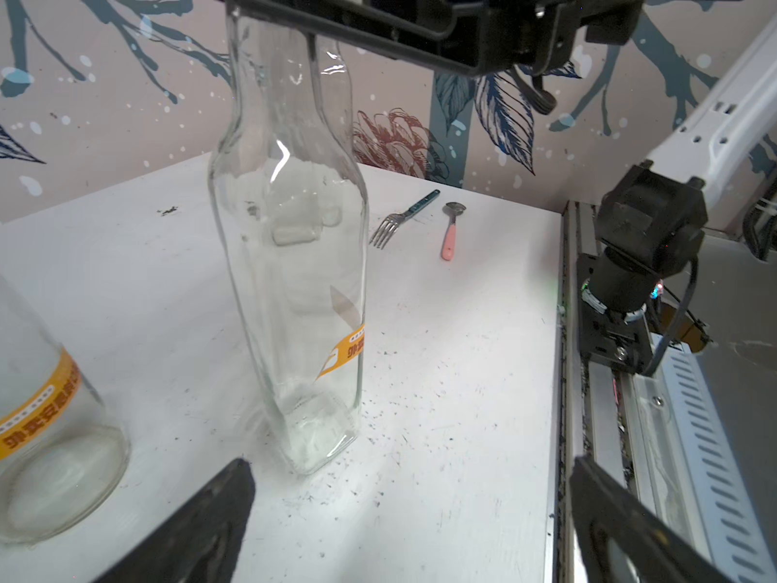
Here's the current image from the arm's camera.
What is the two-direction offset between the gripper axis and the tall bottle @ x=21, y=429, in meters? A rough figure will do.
Left by 0.19 meters, then down by 0.04 meters.
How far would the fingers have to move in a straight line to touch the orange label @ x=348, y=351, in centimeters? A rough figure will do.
Around 9 centimeters.
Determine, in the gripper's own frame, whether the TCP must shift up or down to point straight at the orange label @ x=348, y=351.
Down.
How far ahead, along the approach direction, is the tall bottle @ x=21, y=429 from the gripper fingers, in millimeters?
Around 50 millimeters.
